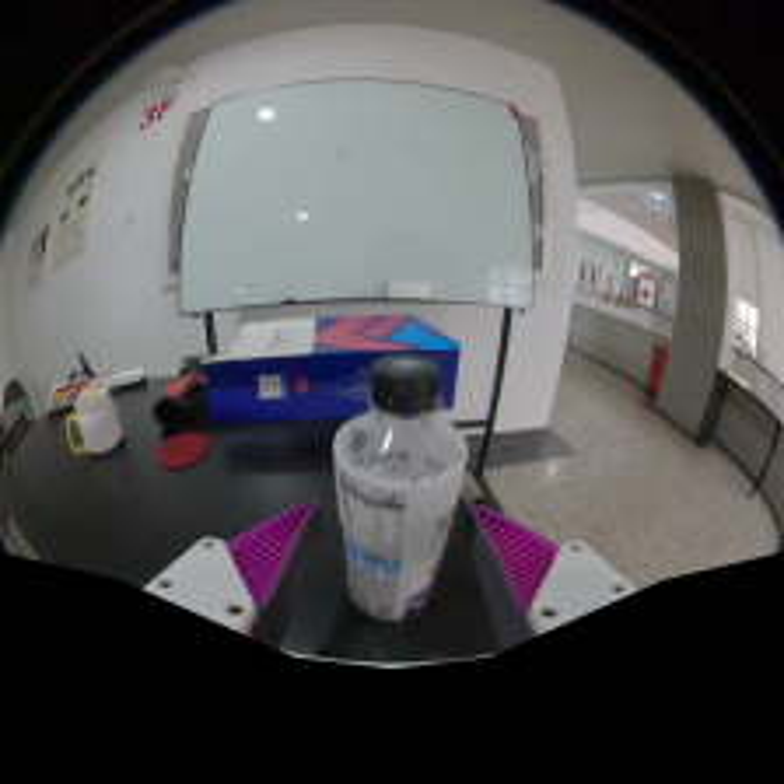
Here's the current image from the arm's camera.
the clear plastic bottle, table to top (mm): 191
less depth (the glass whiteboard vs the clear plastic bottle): clear plastic bottle
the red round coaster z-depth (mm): 359
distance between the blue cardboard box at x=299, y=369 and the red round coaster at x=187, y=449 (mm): 210
